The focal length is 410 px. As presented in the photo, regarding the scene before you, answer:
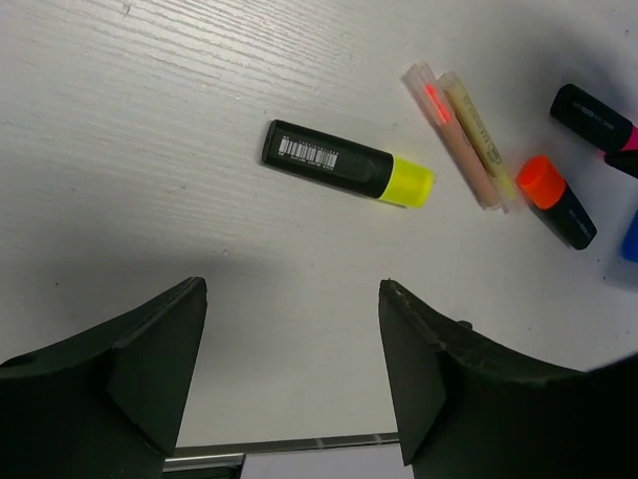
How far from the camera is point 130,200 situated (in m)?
0.200

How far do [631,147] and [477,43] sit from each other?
164mm

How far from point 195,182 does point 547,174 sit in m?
0.241

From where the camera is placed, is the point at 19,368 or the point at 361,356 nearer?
the point at 19,368

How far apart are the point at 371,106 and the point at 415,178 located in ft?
0.163

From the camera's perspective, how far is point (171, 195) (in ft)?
0.681

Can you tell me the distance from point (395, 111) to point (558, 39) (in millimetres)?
135

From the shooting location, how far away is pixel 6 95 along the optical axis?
0.167m

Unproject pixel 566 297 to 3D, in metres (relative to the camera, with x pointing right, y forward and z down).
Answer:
(0.223, 0.376, 0.052)

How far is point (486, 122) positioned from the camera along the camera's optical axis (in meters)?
0.277

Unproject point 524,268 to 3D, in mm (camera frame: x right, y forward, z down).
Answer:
(168, 340, 24)

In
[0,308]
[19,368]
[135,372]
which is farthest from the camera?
[0,308]

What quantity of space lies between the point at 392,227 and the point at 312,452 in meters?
0.176

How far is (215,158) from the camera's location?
21.1cm

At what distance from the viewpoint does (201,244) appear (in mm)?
222

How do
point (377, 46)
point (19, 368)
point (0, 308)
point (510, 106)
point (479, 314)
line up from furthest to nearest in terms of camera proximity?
point (479, 314) > point (510, 106) > point (377, 46) > point (0, 308) > point (19, 368)

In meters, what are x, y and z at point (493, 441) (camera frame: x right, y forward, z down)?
(0.026, 0.061, 0.030)

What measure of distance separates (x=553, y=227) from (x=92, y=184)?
33.4 centimetres

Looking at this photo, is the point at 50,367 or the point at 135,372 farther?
the point at 135,372

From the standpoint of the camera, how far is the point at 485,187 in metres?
0.284

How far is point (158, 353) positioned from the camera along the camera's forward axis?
103 mm

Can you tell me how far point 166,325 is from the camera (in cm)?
10.8

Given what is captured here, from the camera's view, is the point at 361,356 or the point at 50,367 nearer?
the point at 50,367
